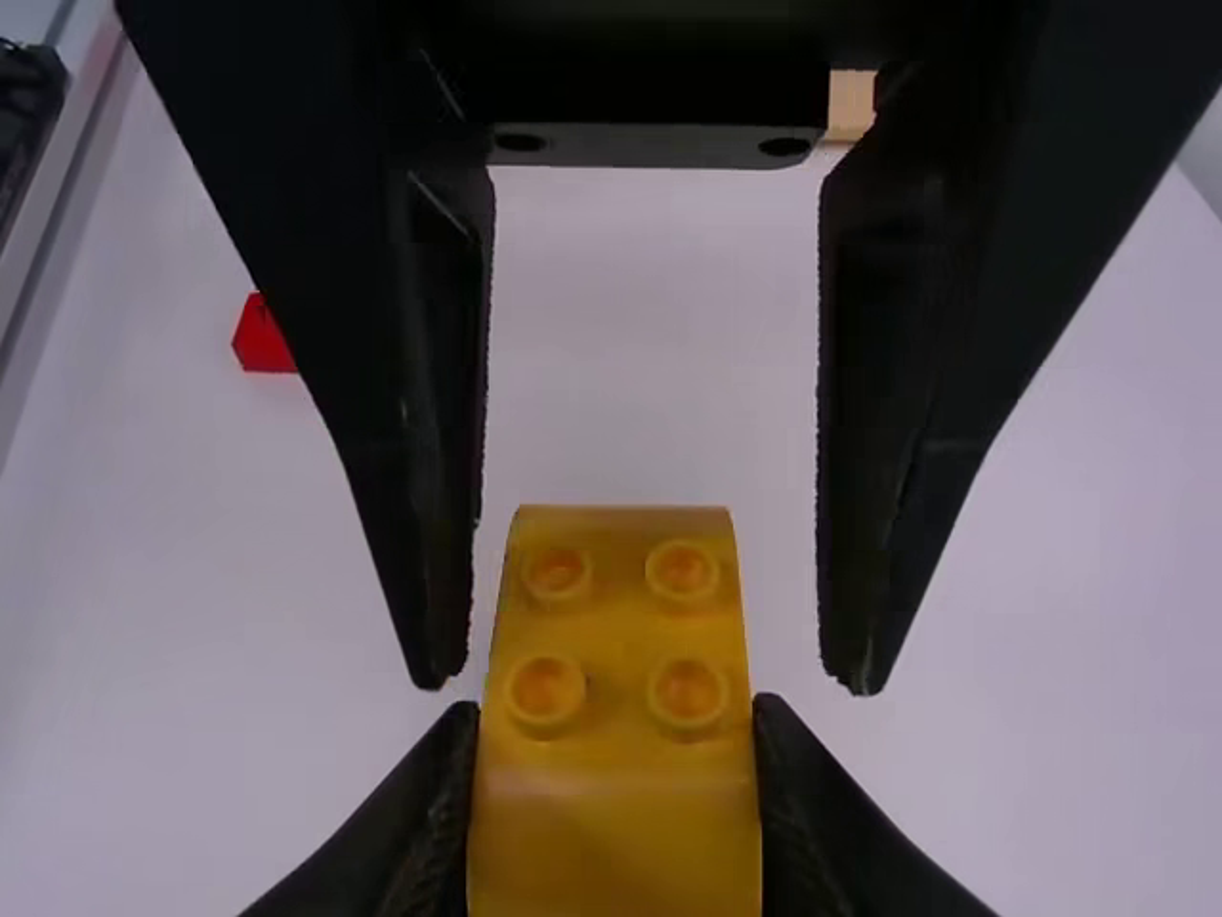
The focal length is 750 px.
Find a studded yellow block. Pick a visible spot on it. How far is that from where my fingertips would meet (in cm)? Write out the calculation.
Where the fingertips would meet: at (618, 742), depth: about 9.5 cm
Studded yellow block: at (617, 810), depth: about 7.6 cm
Forward = object depth - fingertip depth = 7.6 - 9.5 = -1.9 cm
Right of the fingertips: about 0.0 cm
Down from the fingertips: about 0.0 cm
Straight-line distance = sqrt(forward^2 + right^2 + down^2) = sqrt((-1.9)^2 + 0.0^2 + 0.0^2) = 1.9 cm
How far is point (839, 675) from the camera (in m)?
0.095
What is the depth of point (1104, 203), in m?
0.062
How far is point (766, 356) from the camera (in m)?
0.373
